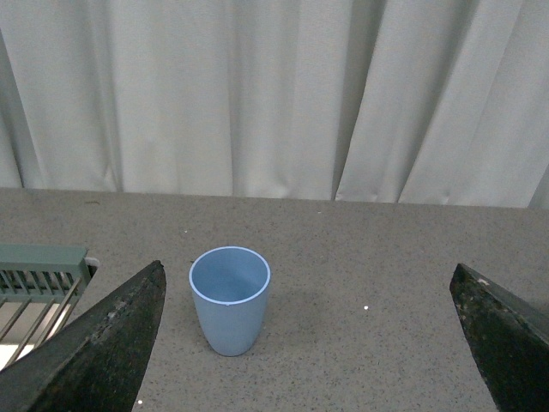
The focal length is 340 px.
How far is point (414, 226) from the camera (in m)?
0.61
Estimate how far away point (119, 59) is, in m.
0.52
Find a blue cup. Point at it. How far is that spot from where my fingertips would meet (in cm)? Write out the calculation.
Where the fingertips would meet: pixel (304, 283), depth ≈ 10.2 cm
Blue cup: pixel (229, 278), depth ≈ 39.2 cm
Ahead = object depth - fingertip depth = 39.2 - 10.2 = 29.0 cm
Right of the fingertips ≈ -6.0 cm
Down from the fingertips ≈ 5.5 cm
Straight-line distance = √(ahead² + right² + down²) = √(29.0² + (-6.0)² + 5.5²) = 30.1 cm
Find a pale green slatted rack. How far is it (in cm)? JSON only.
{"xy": [48, 276], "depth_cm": 49.4}
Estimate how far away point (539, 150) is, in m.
0.62
